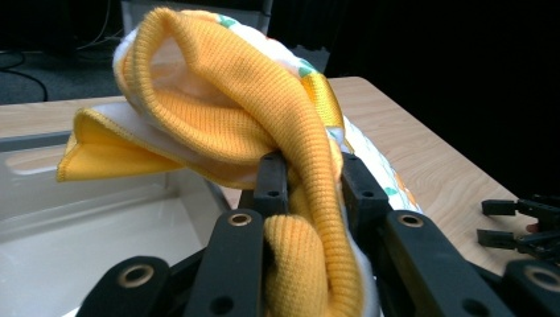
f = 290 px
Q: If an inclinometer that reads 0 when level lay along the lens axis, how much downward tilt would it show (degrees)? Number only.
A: 42
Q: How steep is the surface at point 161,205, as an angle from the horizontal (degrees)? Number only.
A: 3
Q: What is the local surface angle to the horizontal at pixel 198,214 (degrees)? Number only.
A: 86
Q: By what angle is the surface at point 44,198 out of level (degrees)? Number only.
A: 80
